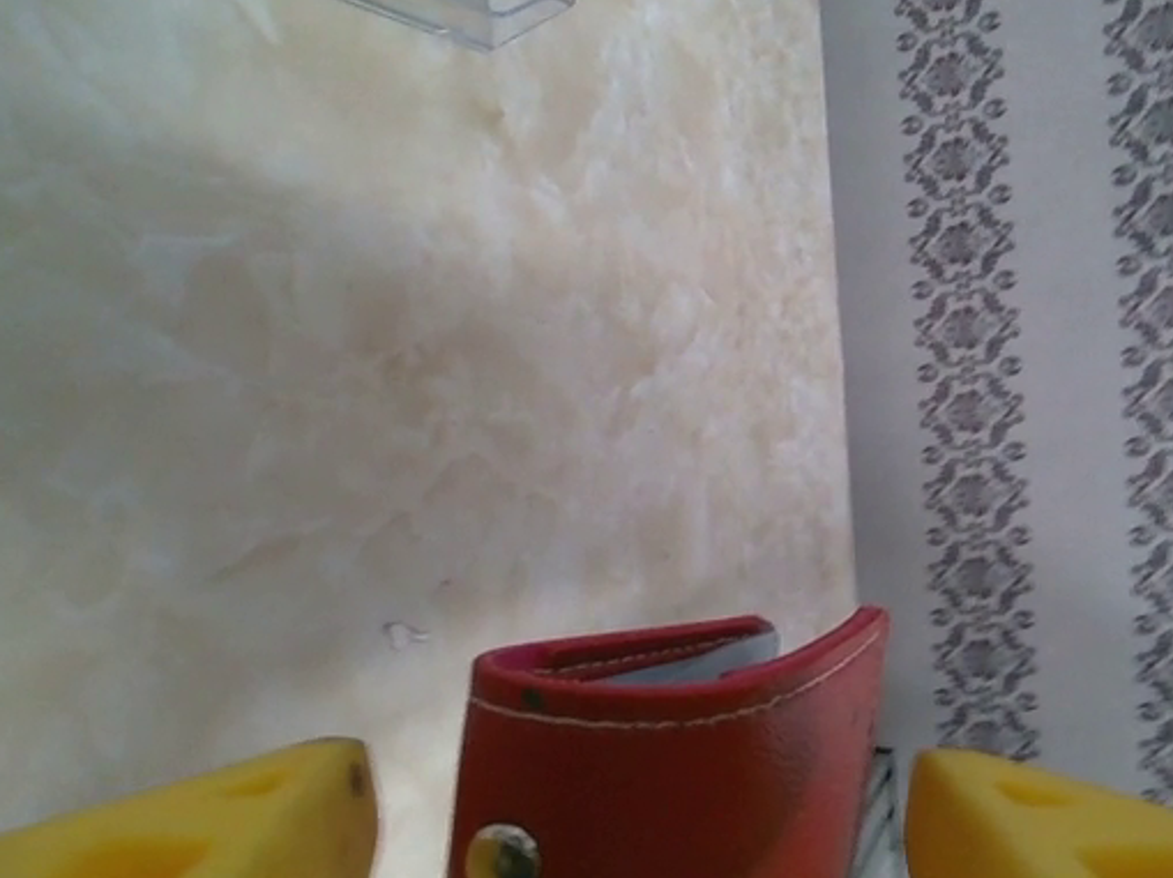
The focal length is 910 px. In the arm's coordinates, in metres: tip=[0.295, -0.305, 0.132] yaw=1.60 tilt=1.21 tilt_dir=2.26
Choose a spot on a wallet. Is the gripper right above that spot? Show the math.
Wallet: at (662, 782)
Spot straight below the gripper: (642, 787)
Error right in the image ≈ -0.011 m, after correcting for the viewing angle (in raw pixels, the point is right of the landing spot)
Error up in the image ≈ 0.002 m
Image right, in the arm's axes = (cos(yaw), sin(yaw)) = (cos(1.60), sin(1.60)) = (-0.029, 1.000)
Image up, in the arm's axes = (-sin(yaw), cos(yaw)) = (-1.000, -0.029)
Move = error right × image right + error up × image up = -0.011 × (-0.029, 1.000) + 0.002 × (-1.000, -0.029) = (-0.002, -0.011) m
Target = tip + move = (0.295, -0.305) + (-0.002, -0.011) = (0.293, -0.316) m
Length of the move = √((-0.002)² + (-0.011)²) = 0.011 m
Lined up (within 0.02 m)? 0.011 < 0.02, so yes
